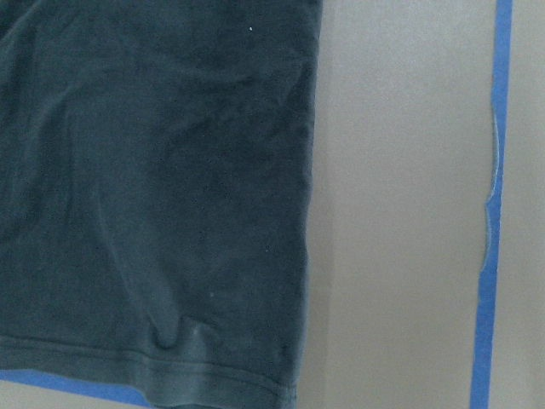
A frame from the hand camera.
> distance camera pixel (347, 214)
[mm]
242 millimeters
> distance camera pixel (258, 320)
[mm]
234 millimeters
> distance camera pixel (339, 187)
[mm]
245 millimeters
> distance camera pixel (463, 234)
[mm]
234 millimeters
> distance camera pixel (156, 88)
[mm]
264 millimeters
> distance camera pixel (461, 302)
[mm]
229 millimeters
